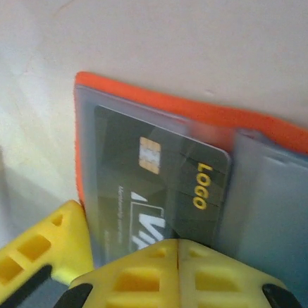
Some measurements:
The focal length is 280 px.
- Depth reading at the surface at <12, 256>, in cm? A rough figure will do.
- From where the picture was taken, the surface at <12, 256> is about 11 centimeters away.
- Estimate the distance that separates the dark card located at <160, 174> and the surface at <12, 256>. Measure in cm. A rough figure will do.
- The distance from the dark card located at <160, 174> to the surface at <12, 256> is 6 centimeters.
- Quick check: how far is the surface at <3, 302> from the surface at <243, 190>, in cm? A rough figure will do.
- The actual distance between the surface at <3, 302> and the surface at <243, 190> is close to 8 centimeters.
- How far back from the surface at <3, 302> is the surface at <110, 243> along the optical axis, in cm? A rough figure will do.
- Relative to the surface at <3, 302>, the surface at <110, 243> is further back by 3 centimeters.
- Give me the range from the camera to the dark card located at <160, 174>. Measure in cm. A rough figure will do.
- Measured from the camera, the dark card located at <160, 174> is 10 centimeters away.
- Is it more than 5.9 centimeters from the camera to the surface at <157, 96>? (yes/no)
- yes
